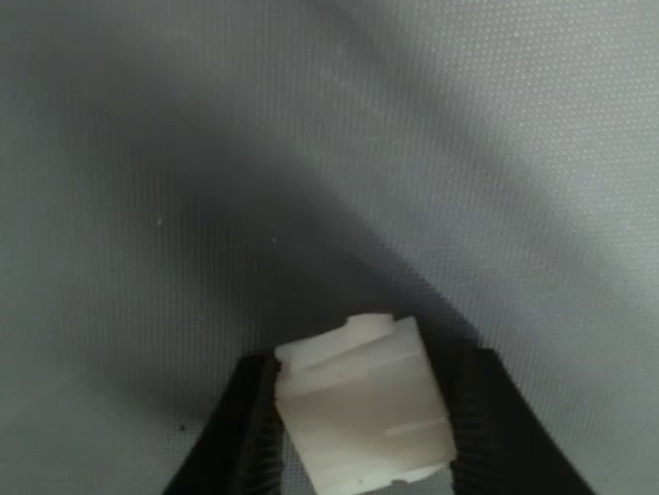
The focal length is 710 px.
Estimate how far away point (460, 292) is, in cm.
11.2
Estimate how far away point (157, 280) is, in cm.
11.3
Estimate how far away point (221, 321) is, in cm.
11.6
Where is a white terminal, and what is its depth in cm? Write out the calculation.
Location: (361, 409)
Edges: (288, 432), (435, 381)
Span in the image = √((435 - 288)² + (432 - 381)²) = 156 px
Actual span ≈ 2.4 cm
Depth = focal length × actual span / span in the image = 710 × 2.4 / 156 = 10.9 cm
